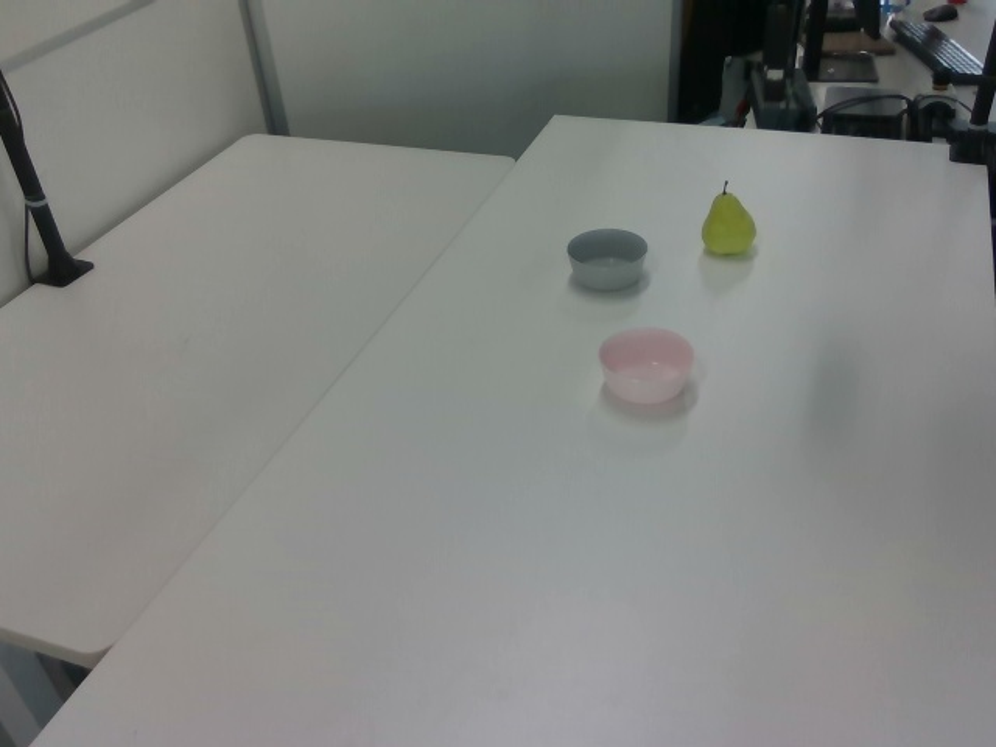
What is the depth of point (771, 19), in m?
0.981
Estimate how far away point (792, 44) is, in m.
1.010
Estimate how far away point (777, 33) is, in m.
0.984
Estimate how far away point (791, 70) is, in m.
1.108
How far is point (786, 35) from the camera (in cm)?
98.2
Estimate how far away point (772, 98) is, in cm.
104.2
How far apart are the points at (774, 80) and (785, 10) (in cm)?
7.6
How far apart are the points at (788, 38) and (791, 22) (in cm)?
1.5
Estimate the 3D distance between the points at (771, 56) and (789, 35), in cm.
2.8
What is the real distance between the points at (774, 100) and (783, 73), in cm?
3.0
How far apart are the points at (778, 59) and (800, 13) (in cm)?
6.4
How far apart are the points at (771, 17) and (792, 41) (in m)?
0.046
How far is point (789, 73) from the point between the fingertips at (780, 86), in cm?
4.3
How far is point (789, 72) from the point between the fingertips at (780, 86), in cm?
4.3
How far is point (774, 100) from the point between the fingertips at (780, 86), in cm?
5.0
